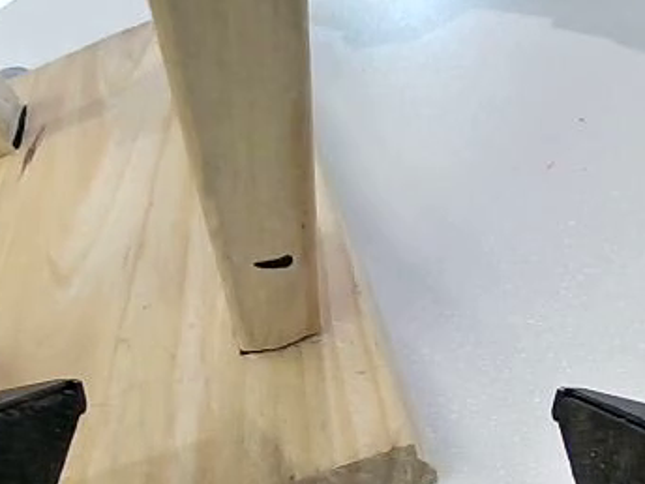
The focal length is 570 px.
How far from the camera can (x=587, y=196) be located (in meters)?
0.17

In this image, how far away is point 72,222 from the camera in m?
0.21

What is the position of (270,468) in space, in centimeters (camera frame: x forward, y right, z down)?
(11.8, -1.1, 4.9)

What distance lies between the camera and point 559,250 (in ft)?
0.53

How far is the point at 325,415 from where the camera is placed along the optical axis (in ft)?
0.40

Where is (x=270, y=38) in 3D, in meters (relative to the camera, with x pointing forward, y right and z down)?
(0.089, -0.007, -0.028)

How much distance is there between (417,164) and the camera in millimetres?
207

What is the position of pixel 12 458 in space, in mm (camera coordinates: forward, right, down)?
(75, -43, 30)

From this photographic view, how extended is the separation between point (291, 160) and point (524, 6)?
0.20 m

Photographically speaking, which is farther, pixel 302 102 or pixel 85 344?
pixel 85 344

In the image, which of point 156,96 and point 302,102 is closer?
point 302,102

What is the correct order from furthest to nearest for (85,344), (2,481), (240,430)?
(85,344), (240,430), (2,481)

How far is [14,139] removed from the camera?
0.26 m

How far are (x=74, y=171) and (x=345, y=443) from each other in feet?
0.54

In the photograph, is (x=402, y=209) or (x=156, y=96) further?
(x=156, y=96)

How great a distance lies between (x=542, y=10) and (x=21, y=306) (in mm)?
228

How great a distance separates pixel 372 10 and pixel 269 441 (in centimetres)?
23.2

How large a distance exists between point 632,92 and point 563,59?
0.03m

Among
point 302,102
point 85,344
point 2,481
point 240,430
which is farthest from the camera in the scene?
point 85,344

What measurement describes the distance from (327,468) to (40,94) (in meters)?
0.24

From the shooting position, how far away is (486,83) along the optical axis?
0.23 m

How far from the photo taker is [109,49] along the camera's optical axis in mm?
296

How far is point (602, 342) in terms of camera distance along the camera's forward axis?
0.455 feet
